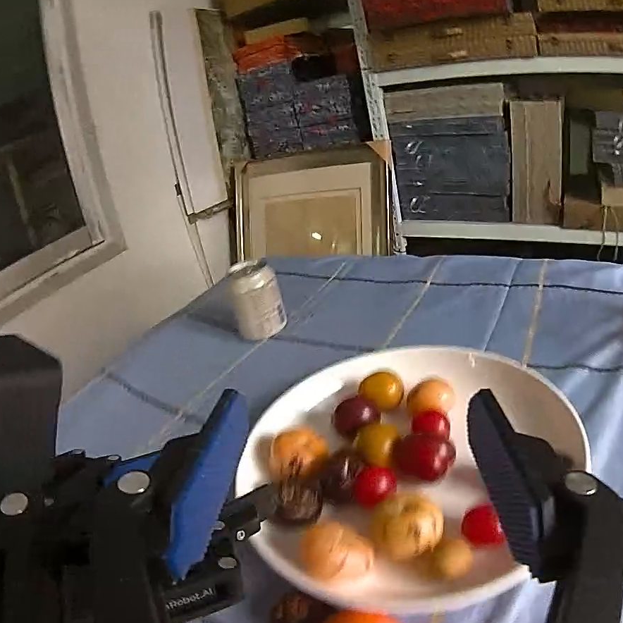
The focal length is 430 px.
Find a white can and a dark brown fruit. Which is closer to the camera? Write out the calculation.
White can: pixel (259, 300), depth ≈ 51.4 cm
Dark brown fruit: pixel (297, 503), depth ≈ 26.5 cm
Compare the depths: 26.5 < 51.4
Closer to the camera: dark brown fruit
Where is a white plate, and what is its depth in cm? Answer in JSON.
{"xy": [512, 376], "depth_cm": 35.1}
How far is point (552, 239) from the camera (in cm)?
124.4
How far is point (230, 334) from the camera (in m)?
0.556
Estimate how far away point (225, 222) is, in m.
1.682
